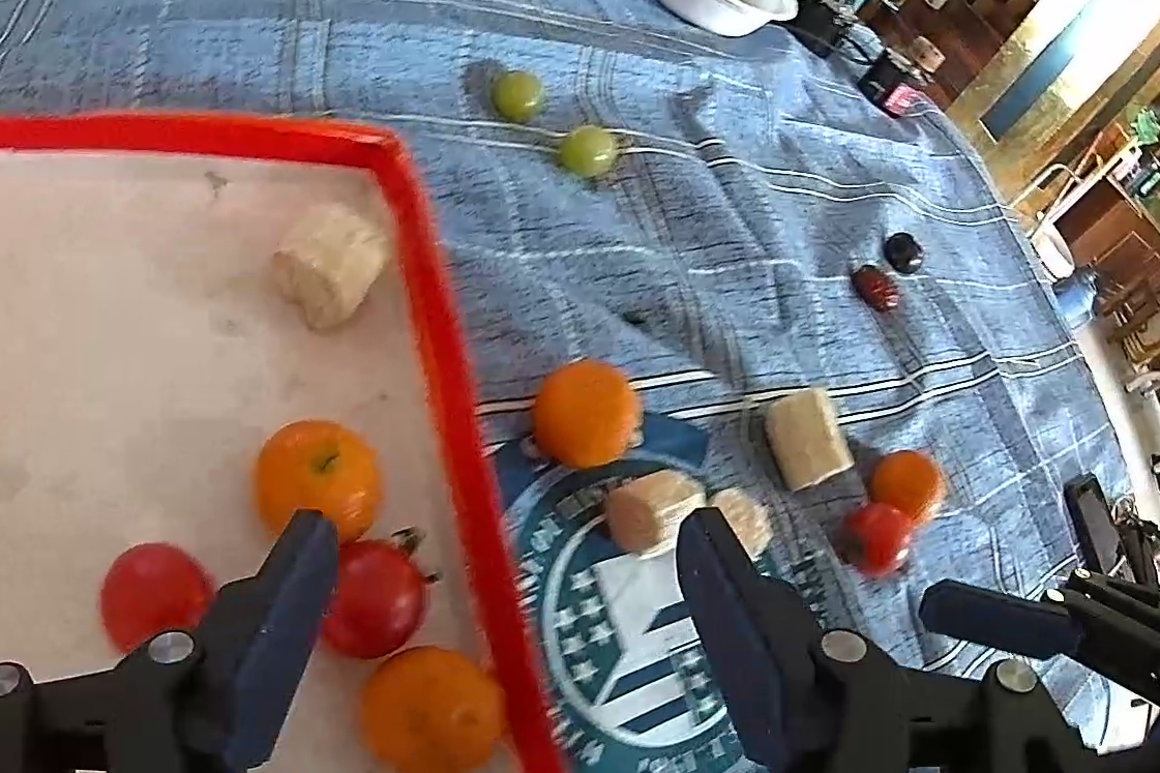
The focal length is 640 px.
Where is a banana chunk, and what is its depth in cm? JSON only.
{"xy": [328, 260], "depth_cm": 18.9}
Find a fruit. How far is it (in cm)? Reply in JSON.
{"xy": [432, 713], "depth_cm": 13.5}
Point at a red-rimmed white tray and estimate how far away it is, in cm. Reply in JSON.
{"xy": [63, 353], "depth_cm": 16.8}
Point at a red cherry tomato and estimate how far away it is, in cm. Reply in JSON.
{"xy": [155, 587], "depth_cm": 12.7}
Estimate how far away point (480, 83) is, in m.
0.307
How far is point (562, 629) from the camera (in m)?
0.187
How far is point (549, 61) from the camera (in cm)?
31.7
